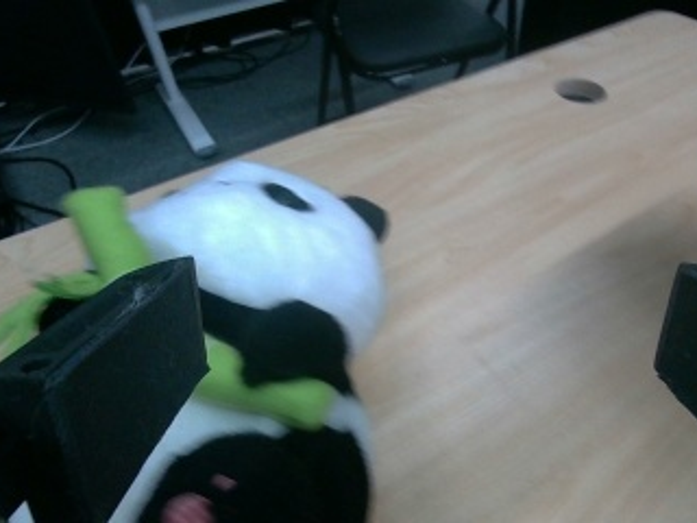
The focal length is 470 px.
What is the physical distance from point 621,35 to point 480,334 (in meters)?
0.47

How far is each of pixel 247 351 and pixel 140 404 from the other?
0.09m

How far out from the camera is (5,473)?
57mm

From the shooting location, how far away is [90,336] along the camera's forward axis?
2.63 inches

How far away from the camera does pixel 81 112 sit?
1.77 metres

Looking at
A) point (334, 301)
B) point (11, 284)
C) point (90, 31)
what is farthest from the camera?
point (90, 31)

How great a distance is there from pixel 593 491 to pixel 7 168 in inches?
72.18

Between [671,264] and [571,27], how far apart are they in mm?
1143

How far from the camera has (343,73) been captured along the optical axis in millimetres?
1001

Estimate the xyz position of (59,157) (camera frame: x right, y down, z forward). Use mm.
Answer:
(-919, -331, 1583)

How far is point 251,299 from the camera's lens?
0.18m

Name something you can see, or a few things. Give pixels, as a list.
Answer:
- panda (253, 327)

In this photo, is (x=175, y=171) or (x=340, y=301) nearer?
(x=340, y=301)

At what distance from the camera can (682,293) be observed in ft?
0.26

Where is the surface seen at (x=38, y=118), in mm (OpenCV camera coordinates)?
(-1091, -504, 1753)

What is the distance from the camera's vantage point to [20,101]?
1.80 meters

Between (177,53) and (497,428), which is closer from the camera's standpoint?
(497,428)

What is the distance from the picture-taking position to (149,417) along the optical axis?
78 millimetres
